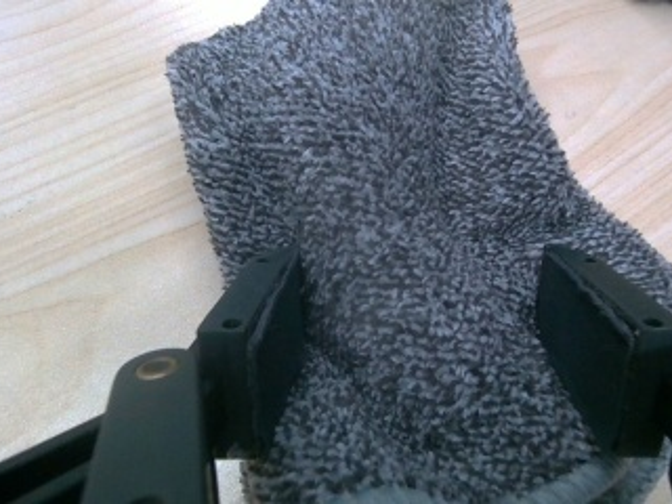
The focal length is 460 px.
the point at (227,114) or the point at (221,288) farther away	point at (221,288)
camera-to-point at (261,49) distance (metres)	0.105
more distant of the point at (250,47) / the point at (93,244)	point at (93,244)
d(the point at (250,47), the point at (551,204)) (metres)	0.078
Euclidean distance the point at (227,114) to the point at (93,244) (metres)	0.058
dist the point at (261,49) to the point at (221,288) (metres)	0.060
